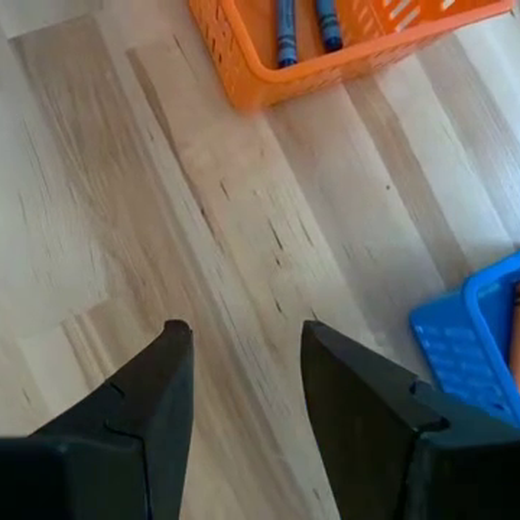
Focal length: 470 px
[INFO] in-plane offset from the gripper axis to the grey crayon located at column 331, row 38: right: 0.04m, up: 0.08m
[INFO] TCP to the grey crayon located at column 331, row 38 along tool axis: 0.14m
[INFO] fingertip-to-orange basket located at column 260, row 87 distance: 0.09m
